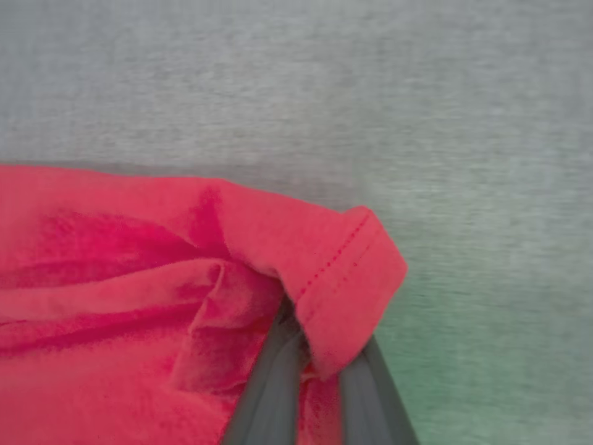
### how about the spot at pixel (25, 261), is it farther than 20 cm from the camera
No

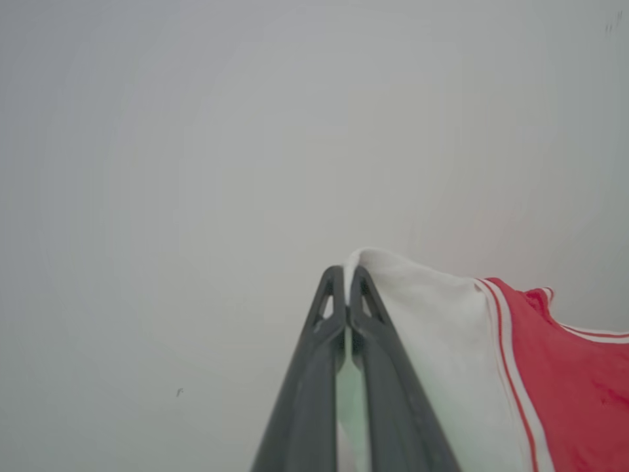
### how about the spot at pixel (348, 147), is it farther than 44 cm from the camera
No

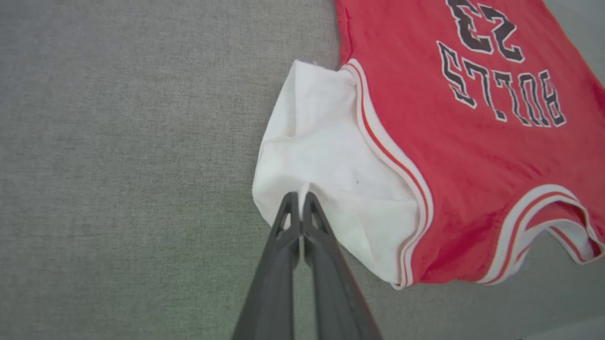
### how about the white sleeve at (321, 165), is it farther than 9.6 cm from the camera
Yes

